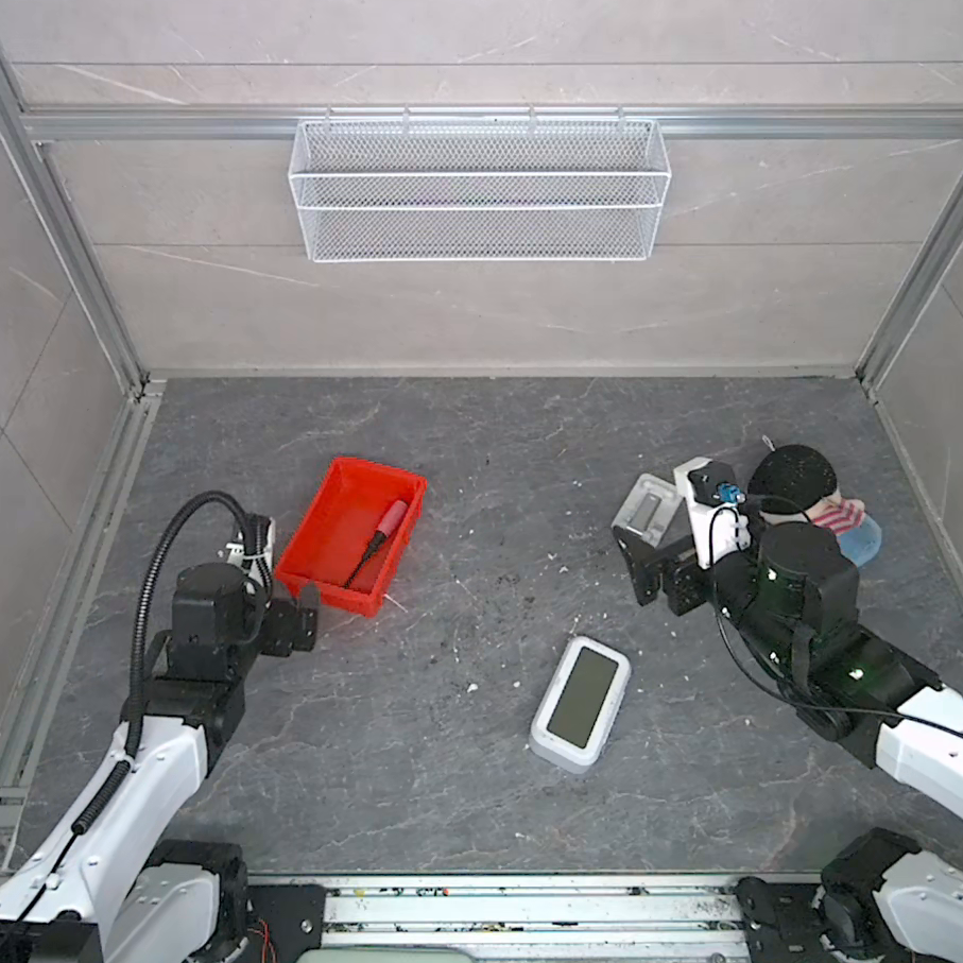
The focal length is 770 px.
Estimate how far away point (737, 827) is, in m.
0.812
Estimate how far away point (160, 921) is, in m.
0.567
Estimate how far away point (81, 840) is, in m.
0.477
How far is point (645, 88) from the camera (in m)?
0.923
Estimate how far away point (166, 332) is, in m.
1.199
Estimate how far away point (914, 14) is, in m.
0.867
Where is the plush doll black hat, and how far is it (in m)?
(791, 476), 1.000 m
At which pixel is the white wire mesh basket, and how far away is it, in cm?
(354, 203), 95.9 cm
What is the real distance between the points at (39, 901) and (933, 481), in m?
1.178
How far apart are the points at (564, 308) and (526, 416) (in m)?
0.176
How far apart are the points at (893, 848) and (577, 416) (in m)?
0.681
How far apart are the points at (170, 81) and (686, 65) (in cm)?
60.3
